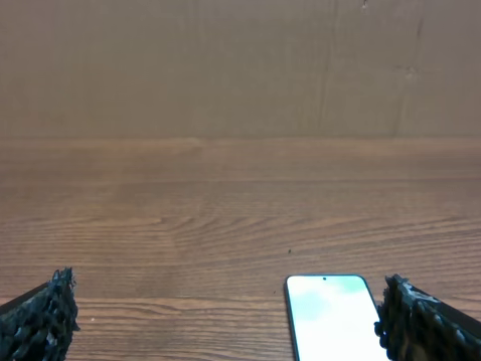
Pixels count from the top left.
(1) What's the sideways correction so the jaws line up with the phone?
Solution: 86 millimeters to the right.
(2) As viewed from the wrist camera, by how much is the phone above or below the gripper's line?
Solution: 150 millimeters down.
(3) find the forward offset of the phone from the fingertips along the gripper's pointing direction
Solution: 138 millimeters.
